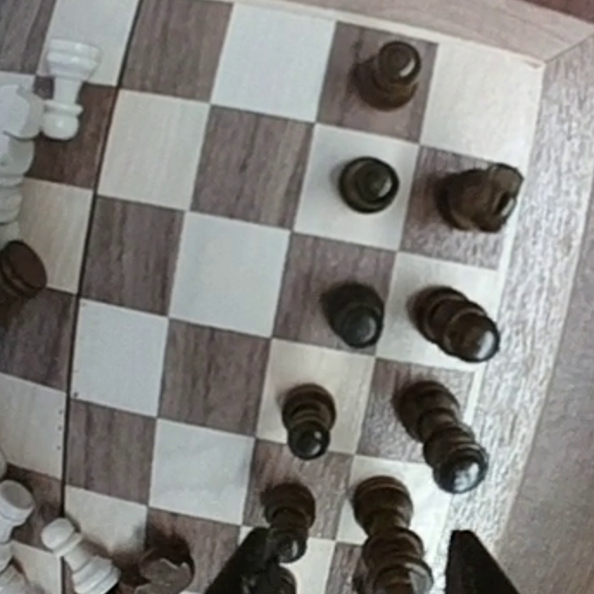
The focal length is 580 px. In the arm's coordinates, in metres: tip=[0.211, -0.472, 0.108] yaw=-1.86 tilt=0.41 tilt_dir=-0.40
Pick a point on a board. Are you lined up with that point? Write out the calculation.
Board: at (190, 225)
Going straight down, the gripper lands at: (351, 433)
Gap right in the image: about -0.045 m
Gap up in the image: about 0.061 m
Image right, in the arm's axes = (cos(yaw), sin(yaw)) = (cos(-1.86), sin(-1.86)) = (-0.285, -0.958)
Image up, in the arm's axes = (-sin(yaw), cos(yaw)) = (0.958, -0.285)
Move = gap right * image right + gap up * image up = -0.045 * (-0.285, -0.958) + 0.061 * (0.958, -0.285) = (0.071, 0.026) m
Target = tip + move = (0.211, -0.472) + (0.071, 0.026) = (0.282, -0.446) m
Length of the move = sqrt(0.071^2 + 0.026^2) = 0.076 m
Lined up (within 0.02 m)? 0.076 >= 0.02, so no
